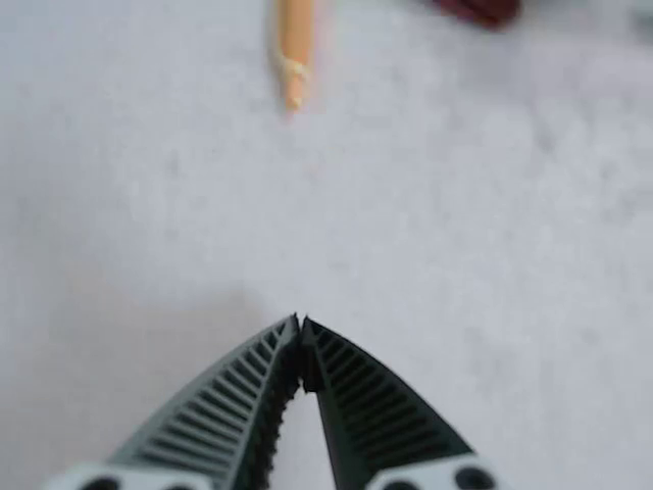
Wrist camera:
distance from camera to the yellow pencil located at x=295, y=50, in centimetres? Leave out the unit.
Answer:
19.3
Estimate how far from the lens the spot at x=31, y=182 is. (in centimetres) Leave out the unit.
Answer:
18.5
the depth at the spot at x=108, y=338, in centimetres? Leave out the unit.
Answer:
16.9
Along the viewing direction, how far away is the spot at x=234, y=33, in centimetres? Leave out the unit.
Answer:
20.0
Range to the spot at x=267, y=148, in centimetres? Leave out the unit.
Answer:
18.5
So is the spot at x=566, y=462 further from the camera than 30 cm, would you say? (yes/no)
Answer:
No
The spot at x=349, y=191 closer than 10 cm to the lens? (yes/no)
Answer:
No
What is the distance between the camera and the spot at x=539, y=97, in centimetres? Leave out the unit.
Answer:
17.9
